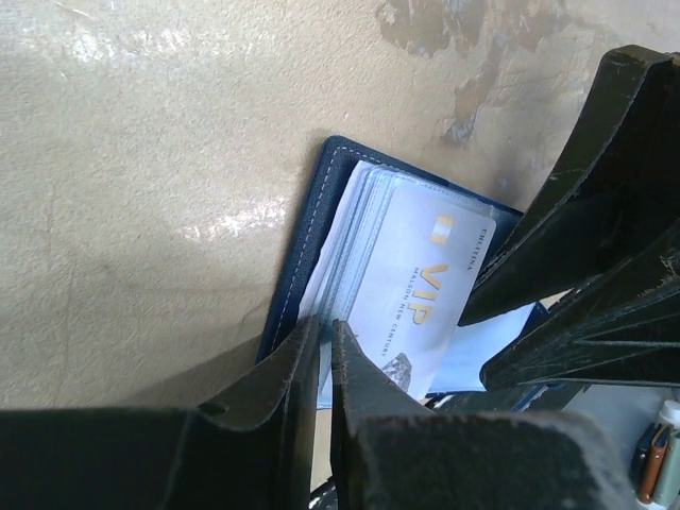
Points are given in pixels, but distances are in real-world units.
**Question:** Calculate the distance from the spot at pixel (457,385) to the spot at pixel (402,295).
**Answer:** 8.4 cm

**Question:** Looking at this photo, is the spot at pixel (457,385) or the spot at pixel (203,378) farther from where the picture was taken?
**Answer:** the spot at pixel (457,385)

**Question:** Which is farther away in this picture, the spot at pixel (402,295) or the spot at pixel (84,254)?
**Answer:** the spot at pixel (402,295)

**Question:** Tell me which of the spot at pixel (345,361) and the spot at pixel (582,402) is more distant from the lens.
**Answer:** the spot at pixel (582,402)

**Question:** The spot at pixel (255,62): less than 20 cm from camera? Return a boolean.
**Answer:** true

